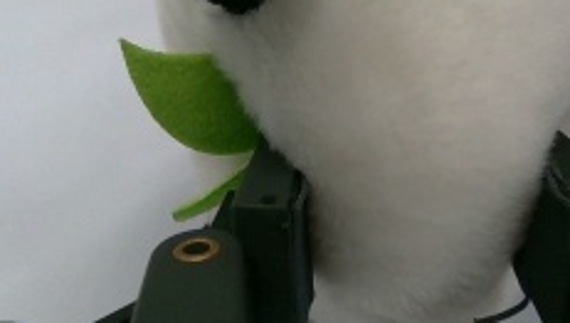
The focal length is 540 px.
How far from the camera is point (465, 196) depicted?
0.088 meters

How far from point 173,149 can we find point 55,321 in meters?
0.064

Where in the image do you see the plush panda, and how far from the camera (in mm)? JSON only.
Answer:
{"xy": [433, 85], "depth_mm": 90}

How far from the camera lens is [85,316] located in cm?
15.3

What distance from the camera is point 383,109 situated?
0.094 metres

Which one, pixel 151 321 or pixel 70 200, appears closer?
pixel 151 321

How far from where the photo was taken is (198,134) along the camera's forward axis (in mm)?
106

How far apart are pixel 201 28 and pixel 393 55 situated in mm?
36

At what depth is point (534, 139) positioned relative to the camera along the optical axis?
0.079m

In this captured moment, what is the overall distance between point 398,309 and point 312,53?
0.157 feet

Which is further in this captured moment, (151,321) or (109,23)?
(109,23)

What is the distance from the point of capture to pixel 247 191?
81 mm

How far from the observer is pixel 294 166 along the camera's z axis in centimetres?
9.0

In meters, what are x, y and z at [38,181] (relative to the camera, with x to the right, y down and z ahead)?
(-0.074, 0.006, 0.177)

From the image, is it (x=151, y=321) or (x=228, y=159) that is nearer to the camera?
(x=151, y=321)

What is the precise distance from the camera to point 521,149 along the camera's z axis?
7.8 cm

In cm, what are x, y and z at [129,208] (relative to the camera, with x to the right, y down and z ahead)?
(-4.7, 1.4, 17.4)

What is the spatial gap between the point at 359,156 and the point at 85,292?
0.101 meters
